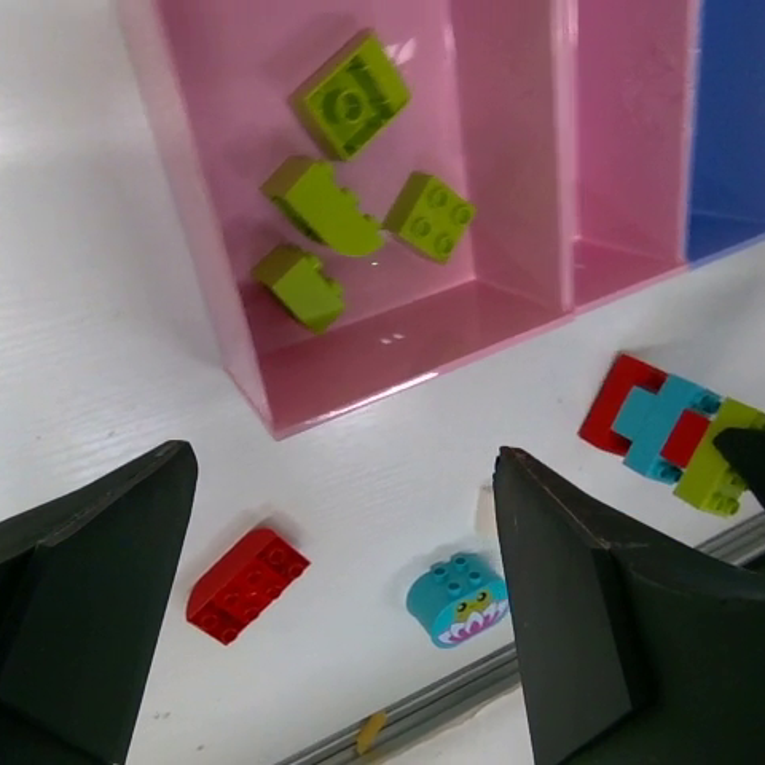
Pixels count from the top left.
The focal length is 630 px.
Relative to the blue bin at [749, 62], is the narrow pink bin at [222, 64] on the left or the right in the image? left
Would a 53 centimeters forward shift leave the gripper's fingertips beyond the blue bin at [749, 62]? yes
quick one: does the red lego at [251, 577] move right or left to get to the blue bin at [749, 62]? right
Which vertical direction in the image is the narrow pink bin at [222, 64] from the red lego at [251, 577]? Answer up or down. up
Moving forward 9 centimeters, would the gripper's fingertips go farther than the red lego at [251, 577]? yes
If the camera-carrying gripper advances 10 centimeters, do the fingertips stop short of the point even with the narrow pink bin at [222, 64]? yes
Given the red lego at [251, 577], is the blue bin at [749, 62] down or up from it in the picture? up
